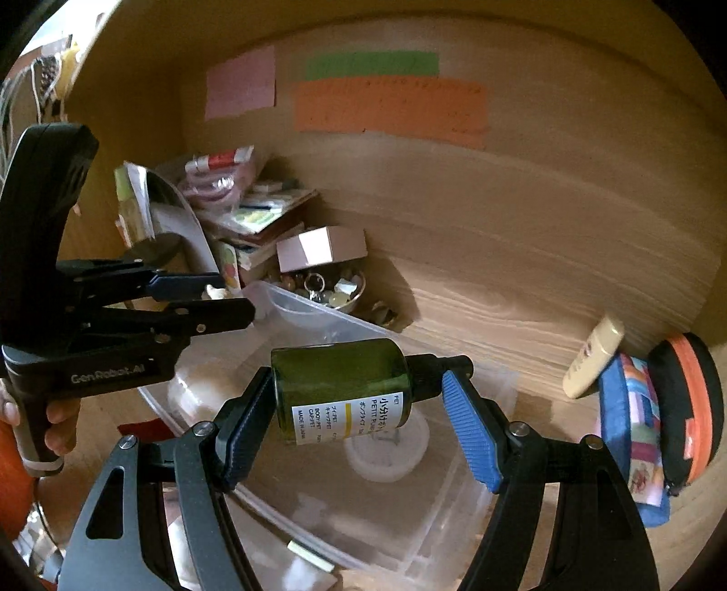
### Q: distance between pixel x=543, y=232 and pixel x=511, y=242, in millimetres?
About 35 millimetres.

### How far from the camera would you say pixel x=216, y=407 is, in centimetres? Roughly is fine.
Close to 17 centimetres.

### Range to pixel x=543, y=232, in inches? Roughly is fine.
The depth is 9 inches.

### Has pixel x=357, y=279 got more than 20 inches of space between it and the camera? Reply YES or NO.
NO

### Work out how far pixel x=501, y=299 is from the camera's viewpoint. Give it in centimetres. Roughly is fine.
The depth is 28 centimetres.

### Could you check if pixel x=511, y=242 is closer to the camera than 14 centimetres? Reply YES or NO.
NO

